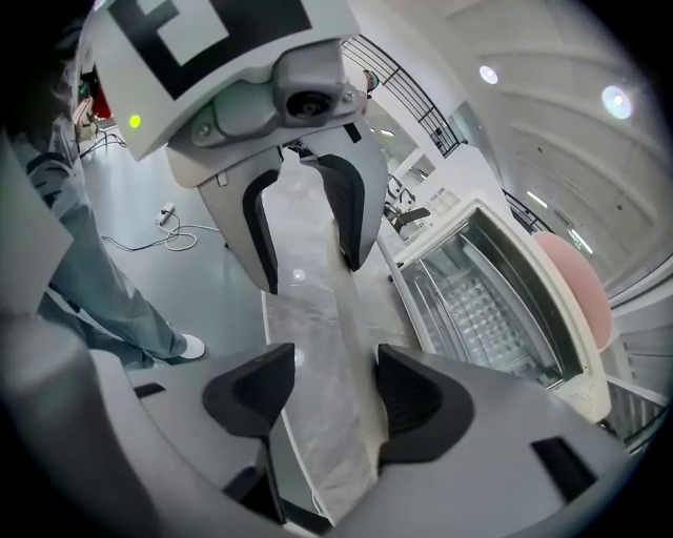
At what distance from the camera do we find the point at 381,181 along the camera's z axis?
11.2 cm

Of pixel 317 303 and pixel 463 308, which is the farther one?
pixel 463 308

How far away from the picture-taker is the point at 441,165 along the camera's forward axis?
393.8 cm

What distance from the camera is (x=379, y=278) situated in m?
0.327

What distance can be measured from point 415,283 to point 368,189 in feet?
1.108

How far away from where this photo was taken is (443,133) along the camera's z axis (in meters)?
3.550

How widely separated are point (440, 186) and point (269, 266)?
531.6cm

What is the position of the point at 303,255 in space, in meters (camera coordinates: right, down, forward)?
(-0.048, -0.017, 0.236)

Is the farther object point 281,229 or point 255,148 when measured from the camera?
point 281,229

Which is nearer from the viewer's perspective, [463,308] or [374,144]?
[374,144]

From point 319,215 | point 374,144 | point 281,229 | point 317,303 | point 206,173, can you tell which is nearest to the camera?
point 206,173

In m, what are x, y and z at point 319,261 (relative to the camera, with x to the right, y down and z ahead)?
(-0.026, -0.009, 0.250)

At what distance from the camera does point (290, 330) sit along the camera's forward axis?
0.507 feet

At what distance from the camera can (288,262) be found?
0.212 metres

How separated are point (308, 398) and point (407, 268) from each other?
309 millimetres

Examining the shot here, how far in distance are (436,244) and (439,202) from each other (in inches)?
182.55

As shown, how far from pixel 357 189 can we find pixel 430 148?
19.486 ft

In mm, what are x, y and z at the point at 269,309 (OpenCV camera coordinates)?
(-68, 44, 155)

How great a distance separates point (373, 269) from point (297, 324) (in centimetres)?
22.2

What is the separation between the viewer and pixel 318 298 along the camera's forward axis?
203 mm

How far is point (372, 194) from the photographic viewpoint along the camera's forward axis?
0.376 ft

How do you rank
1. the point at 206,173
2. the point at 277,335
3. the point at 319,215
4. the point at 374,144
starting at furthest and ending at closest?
the point at 319,215
the point at 277,335
the point at 374,144
the point at 206,173

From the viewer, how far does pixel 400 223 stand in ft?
6.943
